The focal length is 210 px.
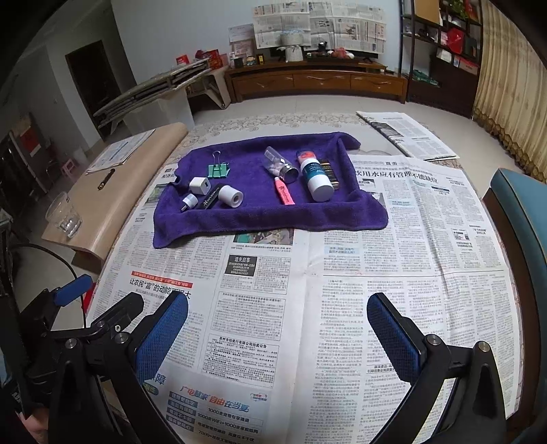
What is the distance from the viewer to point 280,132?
1.587 ft

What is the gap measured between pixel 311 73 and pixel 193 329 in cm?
211.5

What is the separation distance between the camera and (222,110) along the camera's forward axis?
5.826 ft

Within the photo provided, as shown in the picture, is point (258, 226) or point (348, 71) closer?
point (258, 226)

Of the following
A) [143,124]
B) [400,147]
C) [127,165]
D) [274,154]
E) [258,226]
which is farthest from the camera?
[143,124]

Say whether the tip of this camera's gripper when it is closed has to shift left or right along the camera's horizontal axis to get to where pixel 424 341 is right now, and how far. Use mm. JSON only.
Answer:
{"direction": "right", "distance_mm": 58}

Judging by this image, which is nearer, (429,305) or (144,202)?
(429,305)

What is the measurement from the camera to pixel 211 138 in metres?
0.52

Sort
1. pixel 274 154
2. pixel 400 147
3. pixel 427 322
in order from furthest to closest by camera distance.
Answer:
pixel 400 147 > pixel 274 154 > pixel 427 322

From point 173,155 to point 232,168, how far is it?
238mm

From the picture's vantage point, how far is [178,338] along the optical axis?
0.735 feet

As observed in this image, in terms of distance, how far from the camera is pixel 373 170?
0.36 m

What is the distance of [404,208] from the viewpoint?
0.30 meters

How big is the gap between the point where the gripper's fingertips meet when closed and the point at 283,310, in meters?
0.12

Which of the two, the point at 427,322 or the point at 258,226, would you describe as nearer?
the point at 427,322

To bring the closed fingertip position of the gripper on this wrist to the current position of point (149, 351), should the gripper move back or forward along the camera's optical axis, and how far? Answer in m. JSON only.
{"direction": "back", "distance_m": 0.065}

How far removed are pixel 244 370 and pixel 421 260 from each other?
26.8 centimetres

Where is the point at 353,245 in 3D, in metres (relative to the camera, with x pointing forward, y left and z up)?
(0.273, -0.103, -0.017)

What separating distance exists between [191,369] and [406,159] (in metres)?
0.52

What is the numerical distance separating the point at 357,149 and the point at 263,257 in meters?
0.31

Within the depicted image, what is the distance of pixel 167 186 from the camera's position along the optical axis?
1.138ft

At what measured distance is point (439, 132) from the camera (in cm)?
121.4

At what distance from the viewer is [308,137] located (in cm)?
39.2

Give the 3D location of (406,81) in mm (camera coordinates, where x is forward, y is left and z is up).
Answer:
(1366, -1263, 1498)

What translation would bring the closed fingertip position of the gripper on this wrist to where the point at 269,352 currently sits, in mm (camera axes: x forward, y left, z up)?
(78, 10, -96)

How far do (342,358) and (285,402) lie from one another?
0.08 metres

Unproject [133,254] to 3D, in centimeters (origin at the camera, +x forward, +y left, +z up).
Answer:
(31.4, 26.0, -3.9)
